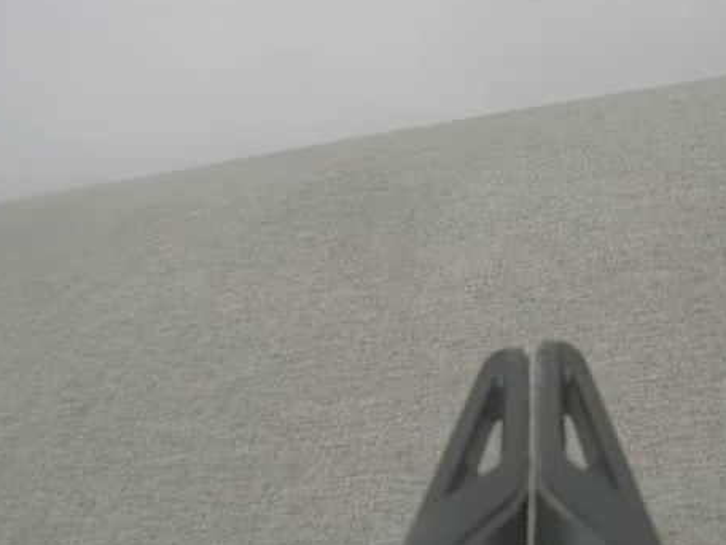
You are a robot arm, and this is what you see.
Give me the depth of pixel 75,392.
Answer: Around 32.1 centimeters.
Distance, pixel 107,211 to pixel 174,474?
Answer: Around 24.3 centimeters.
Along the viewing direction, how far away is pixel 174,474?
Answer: Around 26.8 centimeters.
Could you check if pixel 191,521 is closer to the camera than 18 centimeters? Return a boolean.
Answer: False
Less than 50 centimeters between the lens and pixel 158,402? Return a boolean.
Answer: True
